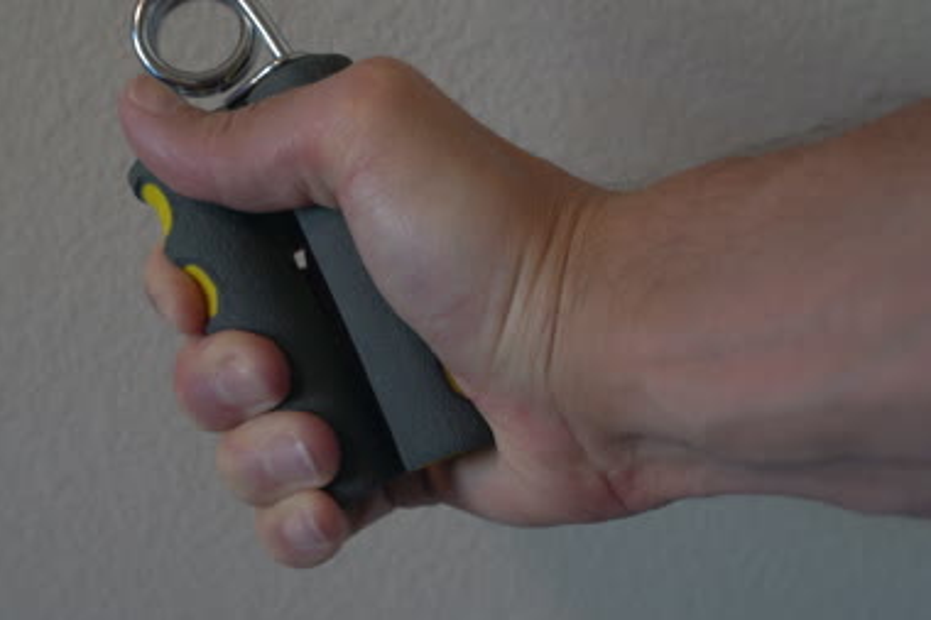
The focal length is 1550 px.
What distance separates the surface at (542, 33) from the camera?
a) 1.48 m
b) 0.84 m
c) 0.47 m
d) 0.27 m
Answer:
c) 0.47 m
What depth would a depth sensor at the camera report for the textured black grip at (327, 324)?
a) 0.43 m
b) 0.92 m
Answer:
a) 0.43 m
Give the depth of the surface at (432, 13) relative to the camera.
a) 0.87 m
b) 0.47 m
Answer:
b) 0.47 m
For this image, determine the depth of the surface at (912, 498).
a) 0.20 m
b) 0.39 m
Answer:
b) 0.39 m
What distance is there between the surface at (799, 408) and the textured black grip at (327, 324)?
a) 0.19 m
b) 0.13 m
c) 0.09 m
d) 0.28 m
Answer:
b) 0.13 m
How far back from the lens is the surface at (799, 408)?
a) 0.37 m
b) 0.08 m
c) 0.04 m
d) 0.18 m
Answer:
a) 0.37 m
